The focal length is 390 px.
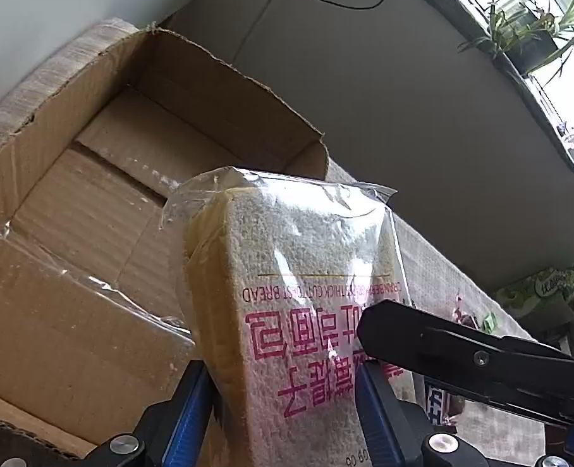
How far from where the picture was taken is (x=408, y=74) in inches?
26.68

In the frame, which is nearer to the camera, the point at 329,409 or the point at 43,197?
the point at 329,409

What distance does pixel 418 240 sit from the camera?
0.453 m

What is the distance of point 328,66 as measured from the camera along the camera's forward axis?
27.53 inches

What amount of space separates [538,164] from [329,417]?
87.5 cm

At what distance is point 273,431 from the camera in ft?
0.305

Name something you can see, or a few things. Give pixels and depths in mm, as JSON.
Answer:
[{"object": "open cardboard box", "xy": [72, 254], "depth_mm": 200}]

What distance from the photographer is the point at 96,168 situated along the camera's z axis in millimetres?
234

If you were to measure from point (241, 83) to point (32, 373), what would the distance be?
0.238 m

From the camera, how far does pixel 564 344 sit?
0.928 metres

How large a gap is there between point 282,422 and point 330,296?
0.040 m

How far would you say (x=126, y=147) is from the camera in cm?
25.5

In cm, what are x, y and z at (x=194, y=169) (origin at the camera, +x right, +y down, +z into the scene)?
(-6.9, -4.9, 28.5)

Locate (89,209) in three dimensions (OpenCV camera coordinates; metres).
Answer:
(-0.122, -0.017, 0.219)

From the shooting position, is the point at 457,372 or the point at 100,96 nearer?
the point at 457,372

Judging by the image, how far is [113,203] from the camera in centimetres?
23.1

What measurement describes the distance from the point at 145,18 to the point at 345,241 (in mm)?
493

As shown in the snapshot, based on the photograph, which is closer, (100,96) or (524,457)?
(100,96)
